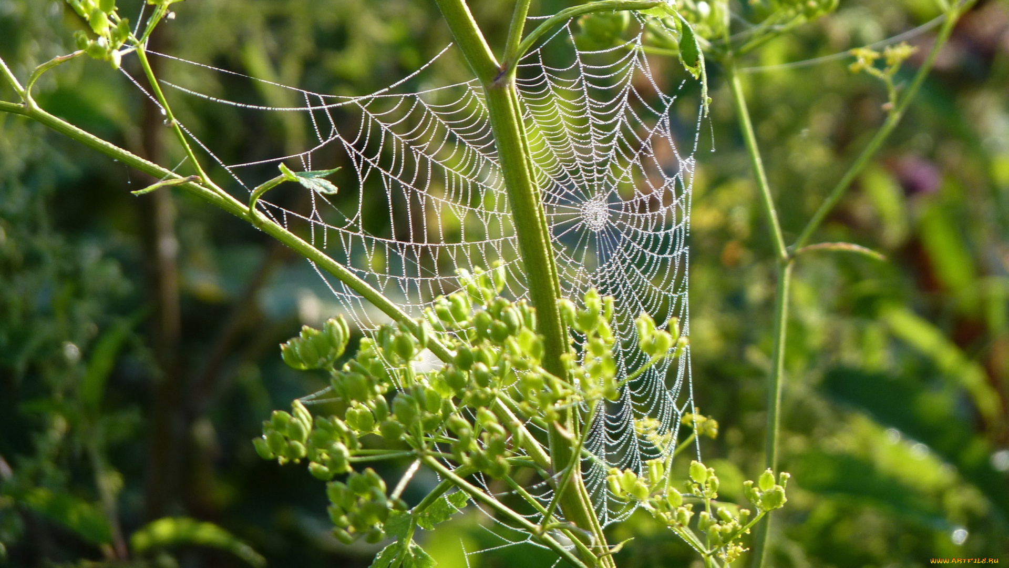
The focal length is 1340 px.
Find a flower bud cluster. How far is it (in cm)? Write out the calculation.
Location: (447, 394)
Edges: (253, 443), (674, 343)
Size in pixels = √((674 − 253)² + (443 − 343)²) = 433 px
Real size ≈ 9.3 cm
Depth = focal length × real size ÷ size in pixels = 1340 × 9.3 ÷ 433 = 28.8 cm
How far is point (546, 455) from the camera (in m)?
0.312
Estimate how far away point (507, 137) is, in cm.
29.5
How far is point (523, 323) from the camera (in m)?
0.286
